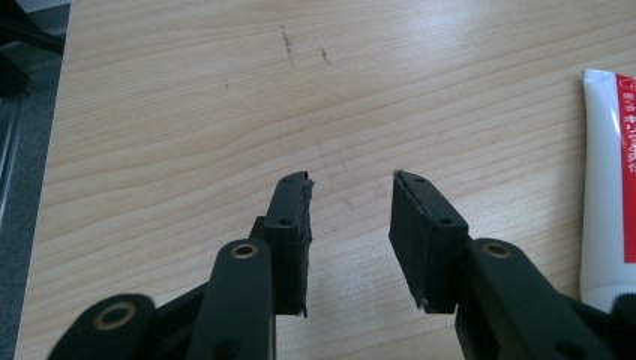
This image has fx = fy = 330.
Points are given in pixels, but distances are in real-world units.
How far is the spot at (180, 29) from the spot at (557, 144)? about 24.4cm
How far off is the spot at (269, 131) from whoever took this picture? about 17.9cm
ok so the spot at (557, 144) and the spot at (516, 255), which one is further away from the camera in this shot the spot at (557, 144)
